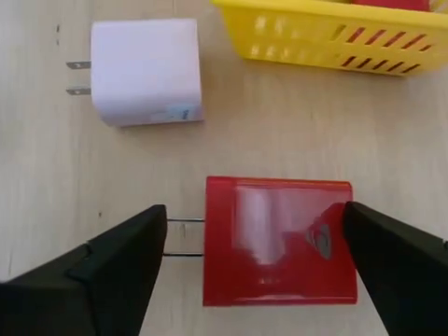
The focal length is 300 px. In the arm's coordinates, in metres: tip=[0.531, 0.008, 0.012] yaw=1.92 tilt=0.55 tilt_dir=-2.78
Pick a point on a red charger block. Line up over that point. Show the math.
Red charger block: pixel (276, 240)
Spot straight below the gripper: (259, 217)
Offset right in the picture ≈ 0.006 m
Offset up in the picture ≈ -0.007 m
Picture right, in the arm's axes = (cos(yaw), sin(yaw)) = (cos(1.92), sin(1.92)) = (-0.342, 0.940)
Picture up, in the arm's axes = (-sin(yaw), cos(yaw)) = (-0.940, -0.342)
Move = offset right × picture right + offset up × picture up = 0.006 × (-0.342, 0.940) + (-0.007) × (-0.940, -0.342) = (0.005, 0.008) m
Target = tip + move = (0.531, 0.008) + (0.005, 0.008) = (0.536, 0.016) m
Distance to move = √(0.005² + 0.008²) = 0.009 m
Lined up to begin with (within 0.02 m)? 0.009 < 0.02, so yes
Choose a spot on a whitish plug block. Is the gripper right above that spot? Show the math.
Whitish plug block: pixel (146, 72)
Spot straight below the gripper: (259, 217)
Offset right in the picture ≈ -0.042 m
Offset up in the picture ≈ 0.052 m
Picture right, in the arm's axes = (cos(yaw), sin(yaw)) = (cos(1.92), sin(1.92)) = (-0.342, 0.940)
Picture up, in the arm's axes = (-sin(yaw), cos(yaw)) = (-0.940, -0.342)
Move = offset right × picture right + offset up × picture up = -0.042 × (-0.342, 0.940) + 0.052 × (-0.940, -0.342) = (-0.035, -0.057) m
Target = tip + move = (0.531, 0.008) + (-0.035, -0.057) = (0.496, -0.049) m
Distance to move = √((-0.035)² + (-0.057)²) = 0.067 m
Lined up (within 0.02 m)? 0.067 ≥ 0.02, so no
